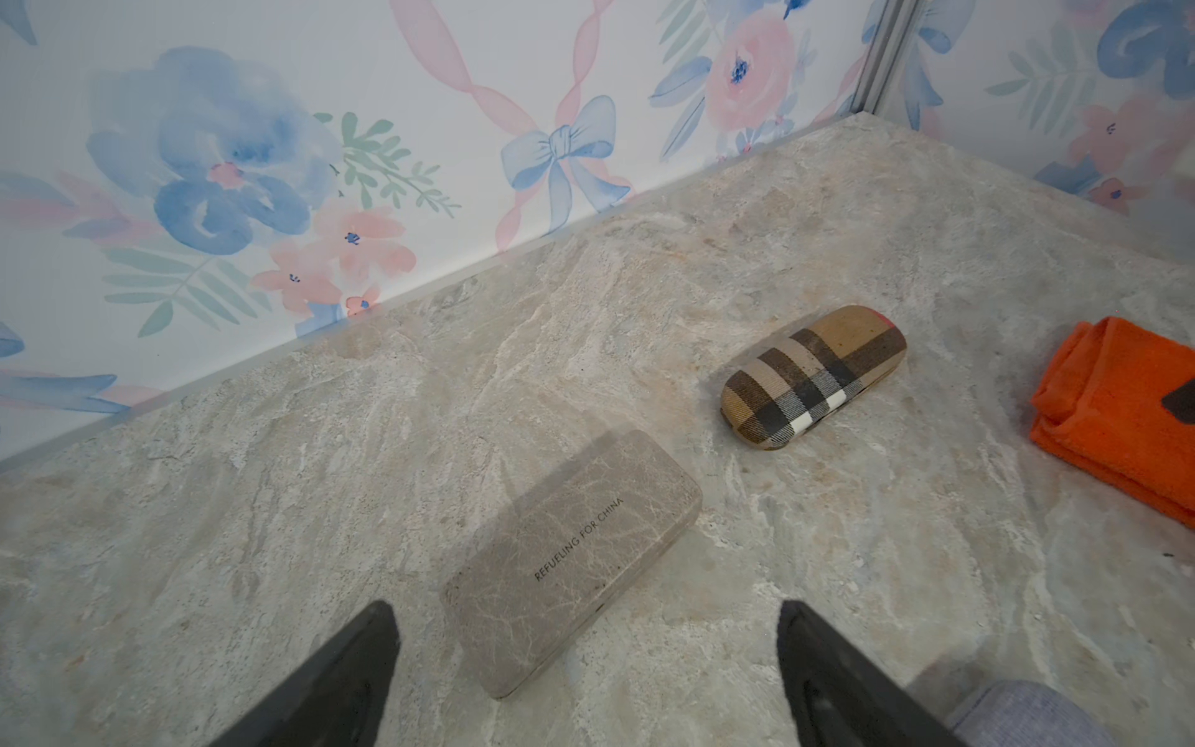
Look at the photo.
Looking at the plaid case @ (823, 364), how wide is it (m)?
about 0.060 meters
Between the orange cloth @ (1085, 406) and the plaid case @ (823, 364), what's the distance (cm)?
about 16.4 centimeters
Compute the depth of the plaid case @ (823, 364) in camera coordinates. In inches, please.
about 12.3 inches
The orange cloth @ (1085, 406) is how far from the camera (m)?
about 0.281 meters
